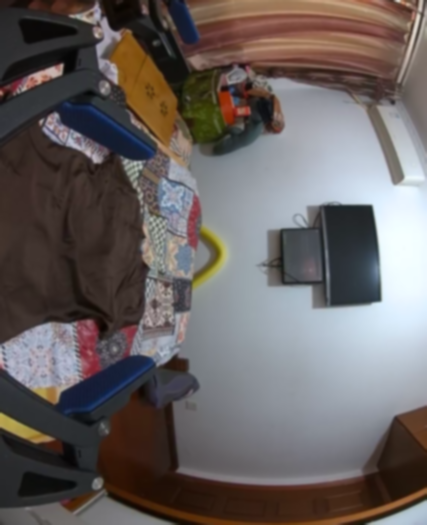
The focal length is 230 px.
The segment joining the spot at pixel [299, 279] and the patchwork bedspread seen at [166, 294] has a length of 101 cm.
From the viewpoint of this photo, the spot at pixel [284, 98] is 176 cm away.
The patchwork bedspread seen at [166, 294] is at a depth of 86 cm.
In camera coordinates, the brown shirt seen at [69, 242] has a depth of 36 cm.
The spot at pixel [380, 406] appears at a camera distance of 125 cm.
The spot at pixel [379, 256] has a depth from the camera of 137 cm.
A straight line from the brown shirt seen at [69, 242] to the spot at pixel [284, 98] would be 232 cm long.
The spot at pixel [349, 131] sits 157 cm from the camera.
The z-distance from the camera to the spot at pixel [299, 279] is 151 cm.
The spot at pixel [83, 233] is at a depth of 40 cm.
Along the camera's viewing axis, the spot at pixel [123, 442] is 117 cm out.
